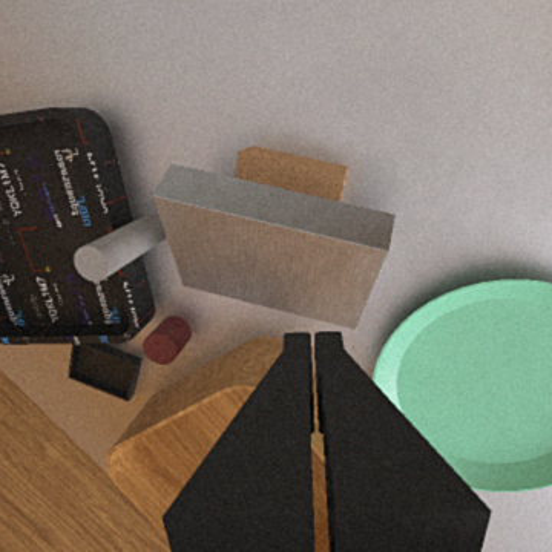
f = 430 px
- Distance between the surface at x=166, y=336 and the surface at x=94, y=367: 123 millimetres
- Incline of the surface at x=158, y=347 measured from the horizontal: 0 degrees
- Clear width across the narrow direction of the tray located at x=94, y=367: 43 millimetres
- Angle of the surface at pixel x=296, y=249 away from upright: 55 degrees
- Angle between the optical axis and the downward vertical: 25 degrees
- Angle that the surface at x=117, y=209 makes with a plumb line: 0 degrees
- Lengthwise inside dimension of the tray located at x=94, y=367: 62 millimetres
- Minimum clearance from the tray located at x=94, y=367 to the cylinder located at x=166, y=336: 37 millimetres
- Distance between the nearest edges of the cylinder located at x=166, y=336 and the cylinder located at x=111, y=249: 72 millimetres
